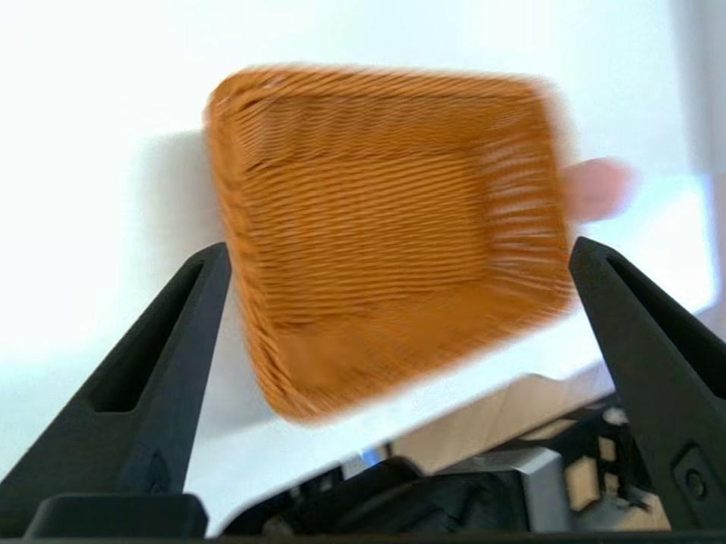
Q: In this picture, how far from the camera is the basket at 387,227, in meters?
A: 0.412 m
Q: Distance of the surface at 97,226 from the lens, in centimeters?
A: 30.0 cm
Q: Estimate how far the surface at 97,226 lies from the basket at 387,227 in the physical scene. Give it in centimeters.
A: 21.5 cm
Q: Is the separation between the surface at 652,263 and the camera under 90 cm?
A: yes
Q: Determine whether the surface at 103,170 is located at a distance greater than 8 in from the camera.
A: yes
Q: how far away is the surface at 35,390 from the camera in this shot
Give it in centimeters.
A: 27.9 cm
